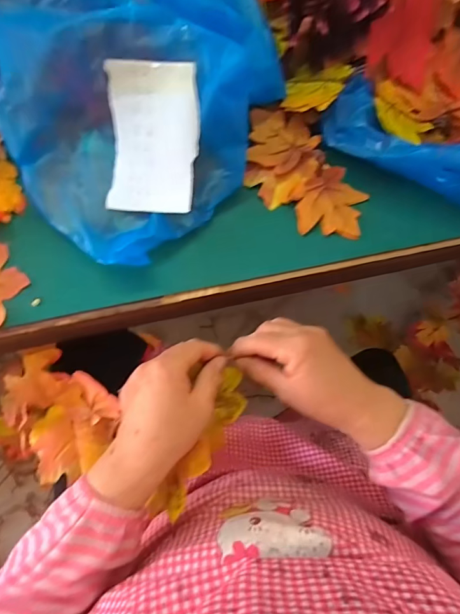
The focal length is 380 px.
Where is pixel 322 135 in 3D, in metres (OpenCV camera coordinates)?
(0.106, -0.197, 0.437)

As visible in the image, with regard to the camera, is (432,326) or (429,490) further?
(432,326)

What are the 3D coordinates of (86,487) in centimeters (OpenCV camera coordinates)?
(-10.5, 13.2, 27.3)

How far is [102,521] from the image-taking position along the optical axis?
25.8 centimetres

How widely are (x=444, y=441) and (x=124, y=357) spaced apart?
1.419 feet

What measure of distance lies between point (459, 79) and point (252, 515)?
1.808 ft

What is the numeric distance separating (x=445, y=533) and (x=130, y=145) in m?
0.454

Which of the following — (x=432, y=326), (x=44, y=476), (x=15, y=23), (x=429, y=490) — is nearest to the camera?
(x=429, y=490)

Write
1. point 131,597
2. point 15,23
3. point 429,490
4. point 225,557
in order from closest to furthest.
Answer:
point 131,597 → point 225,557 → point 429,490 → point 15,23

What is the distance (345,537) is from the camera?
267 mm

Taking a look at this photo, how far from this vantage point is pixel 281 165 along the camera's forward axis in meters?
0.429

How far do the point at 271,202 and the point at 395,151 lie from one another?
14.2 centimetres

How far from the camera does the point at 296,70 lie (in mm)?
471

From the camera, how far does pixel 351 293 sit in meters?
1.217

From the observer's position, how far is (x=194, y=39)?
357 mm

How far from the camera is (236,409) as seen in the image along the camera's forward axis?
15.09 inches

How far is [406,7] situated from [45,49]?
1.263 ft

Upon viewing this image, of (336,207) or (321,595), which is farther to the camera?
(336,207)

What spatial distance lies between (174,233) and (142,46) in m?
0.171

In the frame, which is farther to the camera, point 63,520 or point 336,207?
point 336,207

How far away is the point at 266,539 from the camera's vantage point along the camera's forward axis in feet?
0.841

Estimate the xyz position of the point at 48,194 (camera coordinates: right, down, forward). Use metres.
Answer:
(-0.190, -0.118, 0.396)

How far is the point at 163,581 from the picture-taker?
0.744ft
